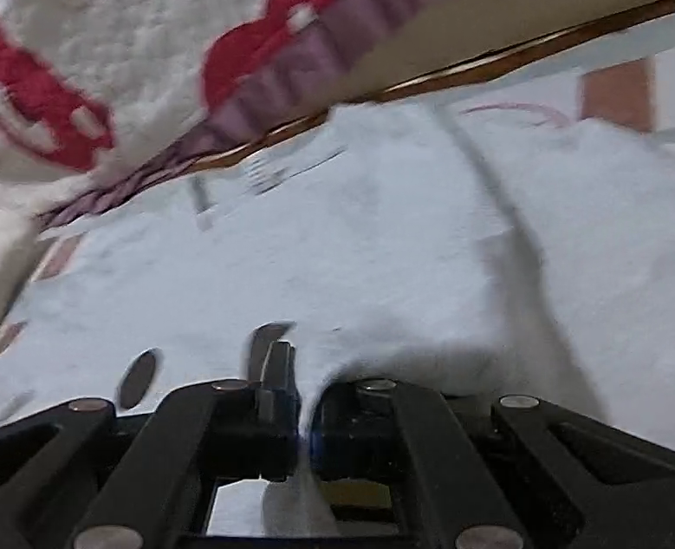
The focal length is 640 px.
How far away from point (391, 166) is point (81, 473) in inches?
13.61

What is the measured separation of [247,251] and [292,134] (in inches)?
5.62

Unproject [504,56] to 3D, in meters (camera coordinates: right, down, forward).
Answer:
(0.116, -0.146, 0.416)

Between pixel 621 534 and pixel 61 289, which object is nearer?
pixel 621 534

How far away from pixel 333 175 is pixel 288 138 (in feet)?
0.405

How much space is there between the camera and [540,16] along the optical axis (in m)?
0.384

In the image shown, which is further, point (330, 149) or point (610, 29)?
point (330, 149)

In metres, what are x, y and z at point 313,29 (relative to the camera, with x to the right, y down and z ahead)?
(-0.017, -0.178, 0.451)

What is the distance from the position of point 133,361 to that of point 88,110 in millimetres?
312

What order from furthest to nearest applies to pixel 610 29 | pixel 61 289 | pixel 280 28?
pixel 61 289 → pixel 280 28 → pixel 610 29

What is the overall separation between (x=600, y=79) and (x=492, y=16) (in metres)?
0.092

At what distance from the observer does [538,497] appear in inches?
2.95

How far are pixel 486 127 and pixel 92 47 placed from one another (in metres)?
0.381

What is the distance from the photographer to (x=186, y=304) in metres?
0.450

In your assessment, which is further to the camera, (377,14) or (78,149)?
(78,149)

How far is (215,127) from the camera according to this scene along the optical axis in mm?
577

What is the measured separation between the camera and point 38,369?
1.707 feet

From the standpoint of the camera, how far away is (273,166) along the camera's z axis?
50.9 centimetres

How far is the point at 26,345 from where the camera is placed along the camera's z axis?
0.568 meters

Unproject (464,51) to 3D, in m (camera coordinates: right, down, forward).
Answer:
(0.090, -0.154, 0.430)

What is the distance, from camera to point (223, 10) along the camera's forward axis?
1.530 feet

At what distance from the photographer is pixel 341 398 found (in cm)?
10.6

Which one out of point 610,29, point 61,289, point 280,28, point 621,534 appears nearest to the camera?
point 621,534
